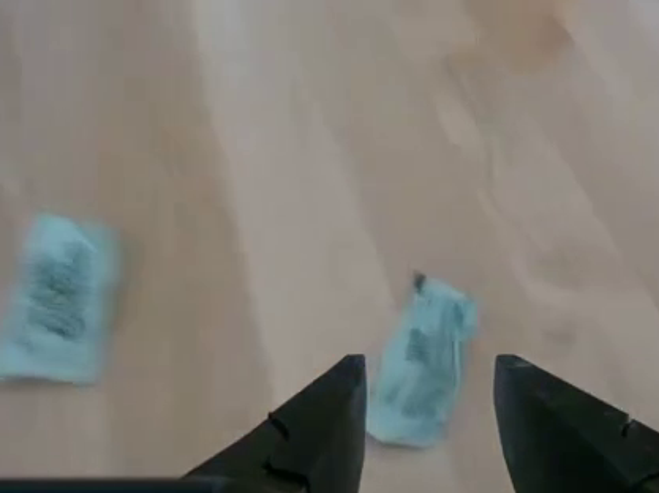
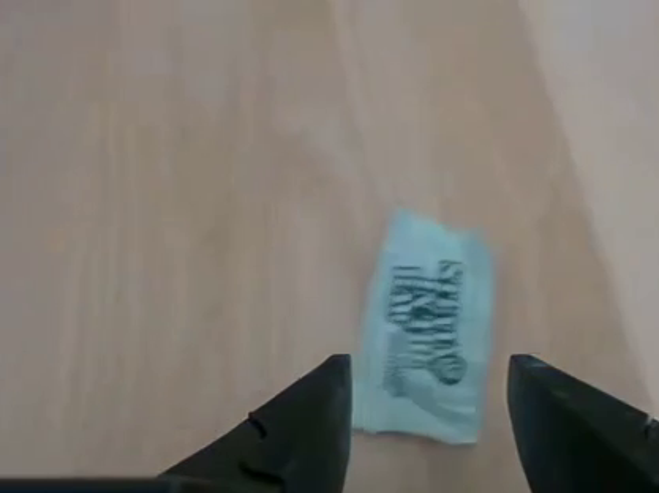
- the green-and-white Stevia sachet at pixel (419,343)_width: 3.4 centimetres
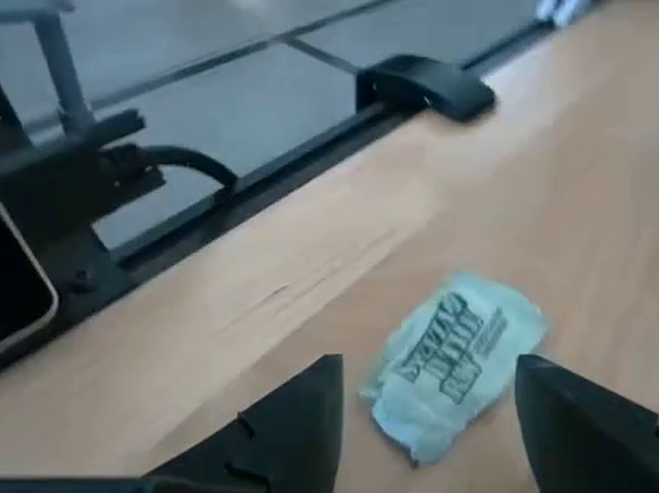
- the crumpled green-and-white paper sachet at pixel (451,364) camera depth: 12.7 centimetres
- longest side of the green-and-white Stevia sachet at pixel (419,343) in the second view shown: 5.7 centimetres
